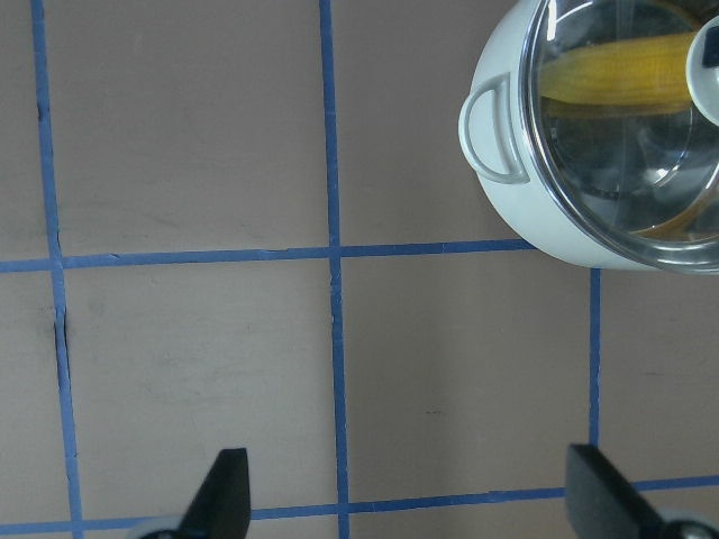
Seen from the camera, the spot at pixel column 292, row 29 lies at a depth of 44 centimetres.
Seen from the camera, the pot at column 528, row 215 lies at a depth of 37 centimetres.
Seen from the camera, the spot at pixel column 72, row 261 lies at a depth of 45 centimetres.
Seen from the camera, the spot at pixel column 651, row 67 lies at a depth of 37 centimetres.
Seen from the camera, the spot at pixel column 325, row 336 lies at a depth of 47 centimetres.
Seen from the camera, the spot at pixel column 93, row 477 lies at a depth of 46 centimetres.
